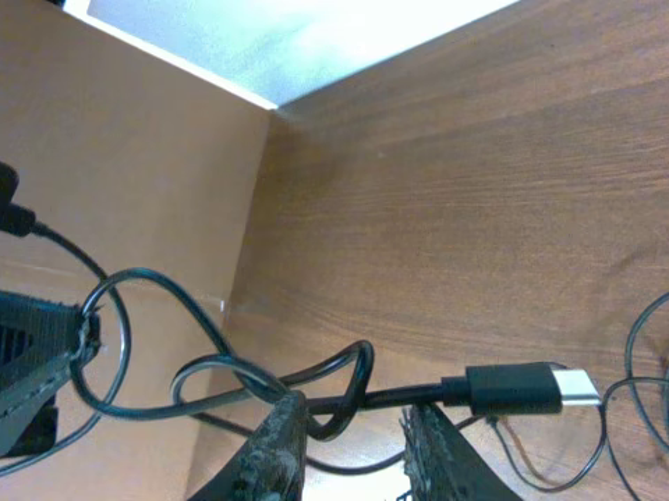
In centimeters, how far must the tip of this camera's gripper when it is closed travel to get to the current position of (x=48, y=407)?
17.4

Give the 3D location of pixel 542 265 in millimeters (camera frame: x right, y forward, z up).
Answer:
(196, 413, -14)

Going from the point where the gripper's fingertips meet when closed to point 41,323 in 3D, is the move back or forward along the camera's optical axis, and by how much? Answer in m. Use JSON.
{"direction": "forward", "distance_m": 0.059}

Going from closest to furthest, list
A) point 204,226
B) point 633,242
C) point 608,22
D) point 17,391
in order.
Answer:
point 17,391 → point 633,242 → point 608,22 → point 204,226

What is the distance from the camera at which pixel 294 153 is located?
83.6 centimetres

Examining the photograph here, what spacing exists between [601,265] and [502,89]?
0.23 metres

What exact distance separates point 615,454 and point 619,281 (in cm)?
13.5

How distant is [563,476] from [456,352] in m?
0.15

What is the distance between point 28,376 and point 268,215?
721 mm

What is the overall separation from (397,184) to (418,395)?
52.5 cm

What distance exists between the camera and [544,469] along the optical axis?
0.37m

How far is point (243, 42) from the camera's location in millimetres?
733

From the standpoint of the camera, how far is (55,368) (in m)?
0.15

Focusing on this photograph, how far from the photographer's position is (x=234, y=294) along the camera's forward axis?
887 millimetres

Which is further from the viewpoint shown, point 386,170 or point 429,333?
point 386,170

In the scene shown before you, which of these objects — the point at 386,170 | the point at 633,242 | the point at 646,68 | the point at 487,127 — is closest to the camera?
the point at 633,242

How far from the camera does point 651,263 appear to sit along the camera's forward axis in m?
0.34

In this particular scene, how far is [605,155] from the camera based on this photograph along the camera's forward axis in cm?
39.1

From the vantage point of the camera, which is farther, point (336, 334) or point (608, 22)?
point (336, 334)

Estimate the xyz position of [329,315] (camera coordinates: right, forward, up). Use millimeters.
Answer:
(-5, 646, -92)

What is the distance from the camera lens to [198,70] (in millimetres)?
851

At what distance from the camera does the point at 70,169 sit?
743 mm

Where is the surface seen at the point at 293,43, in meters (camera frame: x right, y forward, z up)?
(-0.062, 0.706, 0.322)

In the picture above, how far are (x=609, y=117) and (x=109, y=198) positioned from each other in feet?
2.40

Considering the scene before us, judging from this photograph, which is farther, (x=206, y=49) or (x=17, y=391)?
(x=206, y=49)

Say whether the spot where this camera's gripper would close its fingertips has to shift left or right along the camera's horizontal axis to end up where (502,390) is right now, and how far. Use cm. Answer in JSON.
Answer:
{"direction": "right", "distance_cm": 2.6}

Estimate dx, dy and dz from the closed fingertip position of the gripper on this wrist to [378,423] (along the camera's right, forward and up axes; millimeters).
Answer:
(47, 432, -168)
